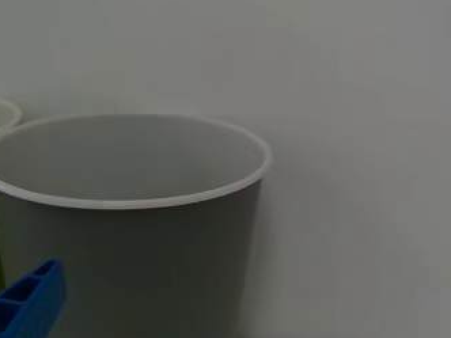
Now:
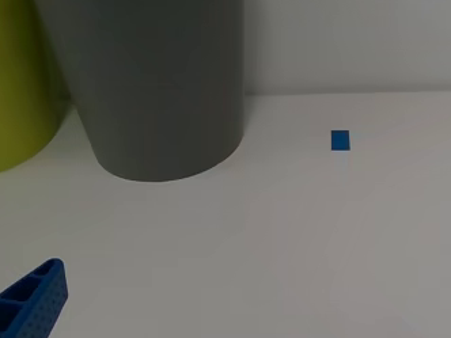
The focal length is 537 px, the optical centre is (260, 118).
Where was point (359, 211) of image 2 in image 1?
out of view
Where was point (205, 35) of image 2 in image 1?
[194, 312]
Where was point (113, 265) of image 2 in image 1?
out of view
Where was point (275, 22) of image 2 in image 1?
[280, 265]
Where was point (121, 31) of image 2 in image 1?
[88, 304]
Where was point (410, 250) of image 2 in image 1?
out of view
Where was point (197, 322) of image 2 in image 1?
out of view
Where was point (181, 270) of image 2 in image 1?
out of view
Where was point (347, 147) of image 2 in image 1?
out of view
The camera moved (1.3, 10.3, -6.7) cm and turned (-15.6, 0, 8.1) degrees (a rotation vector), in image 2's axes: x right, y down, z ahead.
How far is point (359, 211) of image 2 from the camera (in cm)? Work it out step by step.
In image 1: out of view, so can't triangulate
Depth ≈ 45.2 cm
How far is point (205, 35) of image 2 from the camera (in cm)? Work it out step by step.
In image 1: (194, 312)
Lens distortion: small
Corrected for the turn = (194, 312) rotated by (15.6, 0, -8.1) degrees = (214, 165)
Shift in y = 165 − 35 = 130 px
Pixels from centre = 165 − 118 = 47 px
Depth = (focal length × move down − pixels from centre × move ahead) ÷ shift = (537 × 10.3 − 47 × (-6.7)) ÷ 130 = (5531.1 − (-314.9)) ÷ 130 = 5846 ÷ 130 = 45.0 cm
